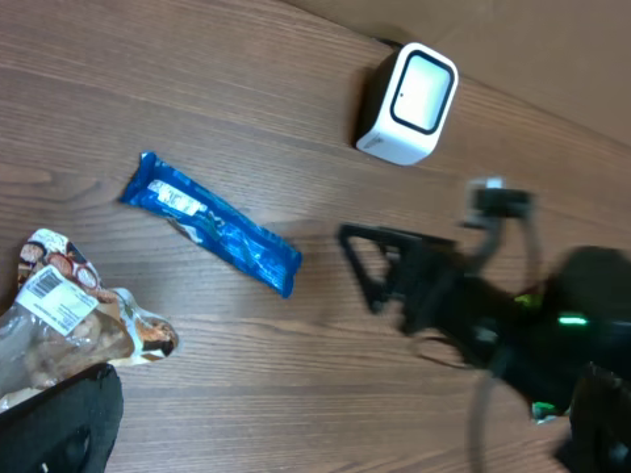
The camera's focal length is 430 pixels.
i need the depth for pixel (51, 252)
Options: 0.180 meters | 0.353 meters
0.353 meters
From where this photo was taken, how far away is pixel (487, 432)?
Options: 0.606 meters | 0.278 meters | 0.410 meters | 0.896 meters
0.606 meters
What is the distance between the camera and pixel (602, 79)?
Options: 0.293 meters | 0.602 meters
0.602 meters
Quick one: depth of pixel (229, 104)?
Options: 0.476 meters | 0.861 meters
0.476 meters
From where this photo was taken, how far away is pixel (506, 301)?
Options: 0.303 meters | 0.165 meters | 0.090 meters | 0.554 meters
0.303 meters
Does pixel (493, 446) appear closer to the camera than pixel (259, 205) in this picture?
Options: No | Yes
No
